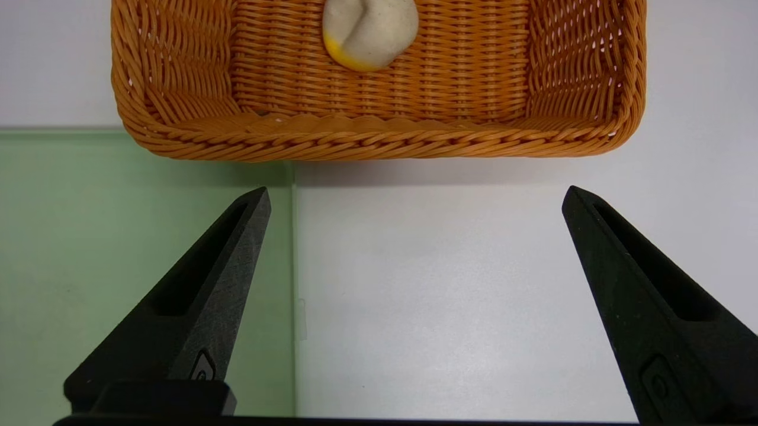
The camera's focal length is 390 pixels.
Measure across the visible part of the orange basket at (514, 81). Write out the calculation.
True span ≈ 29.2 cm
Edges: (112, 81), (645, 81)
Span in the image = 645 - 112 = 533 px
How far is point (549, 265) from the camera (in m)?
0.304
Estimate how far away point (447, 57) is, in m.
0.288
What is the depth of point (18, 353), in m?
0.276
